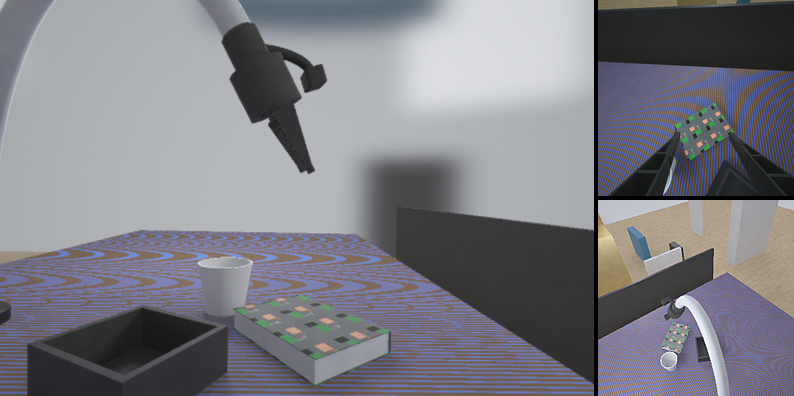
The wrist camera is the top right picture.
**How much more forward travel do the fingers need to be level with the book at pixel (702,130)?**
Roughly 17.1 cm.

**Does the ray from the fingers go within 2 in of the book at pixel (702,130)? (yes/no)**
no

